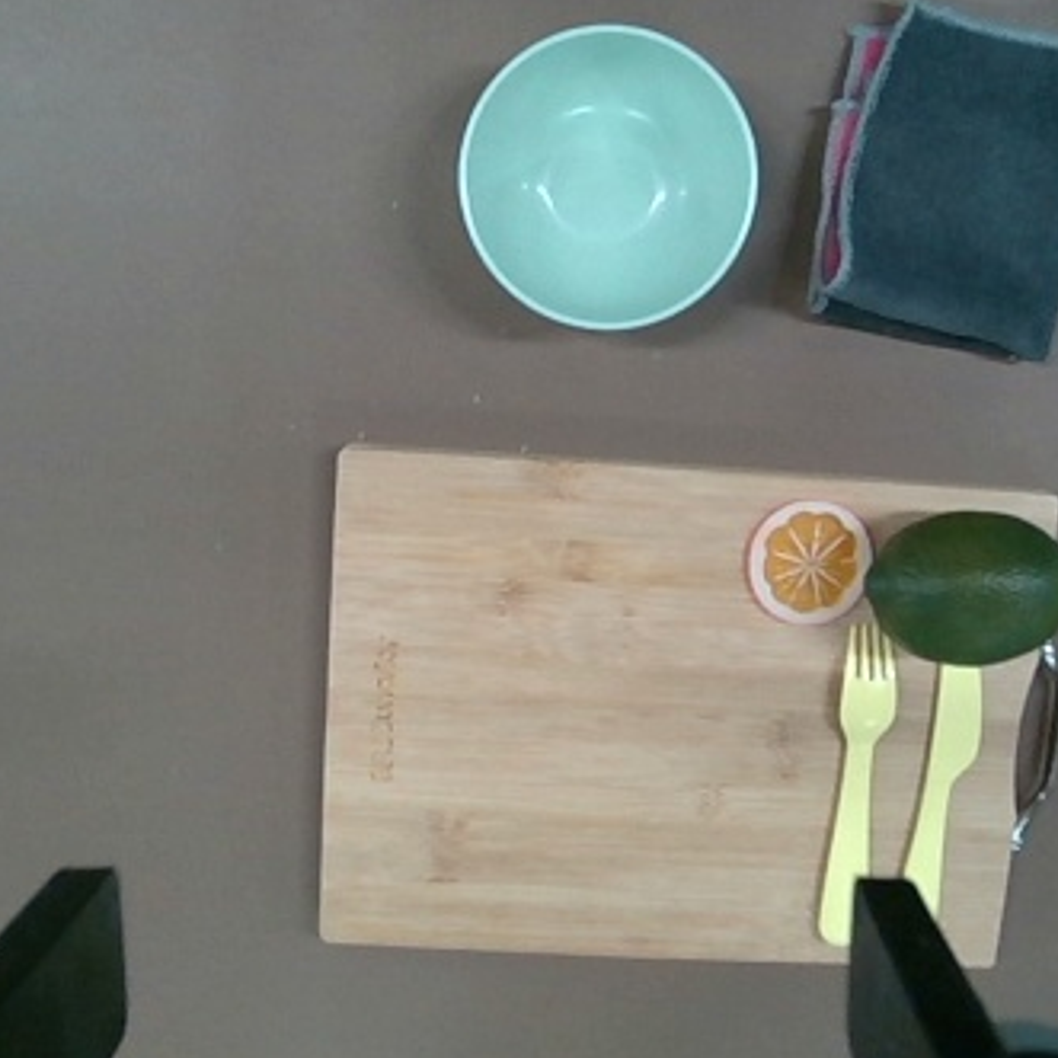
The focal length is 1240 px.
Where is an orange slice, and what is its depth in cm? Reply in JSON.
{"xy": [813, 564], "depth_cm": 56.3}
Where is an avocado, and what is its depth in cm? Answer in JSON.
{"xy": [970, 586], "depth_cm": 50.9}
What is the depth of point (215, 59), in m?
0.54
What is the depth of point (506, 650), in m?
0.57
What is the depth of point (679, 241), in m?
0.53
